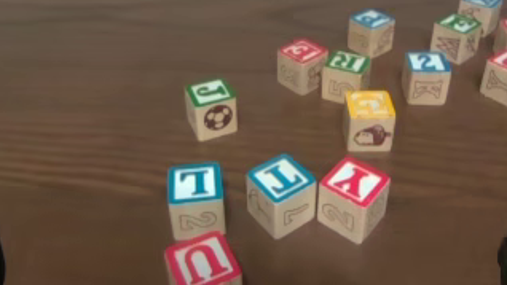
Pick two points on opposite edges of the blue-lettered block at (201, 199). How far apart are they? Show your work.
True span ≈ 2.9 cm
Opposite edges: (169, 203), (222, 198)
Span in the image = √((222 - 169)² + (203 - 198)²) = 53 px
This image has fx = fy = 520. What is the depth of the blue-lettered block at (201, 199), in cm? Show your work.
Depth = focal length · true span / span in the image = 520 · 2.9 / 53 = 28.5 cm
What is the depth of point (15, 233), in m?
0.306
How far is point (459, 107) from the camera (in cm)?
39.3
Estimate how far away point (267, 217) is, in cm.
29.3
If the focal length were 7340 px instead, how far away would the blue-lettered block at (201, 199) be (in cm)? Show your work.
Depth = focal length · true span / span in the image = 7340 · 2.9 / 53 = 401.6 cm
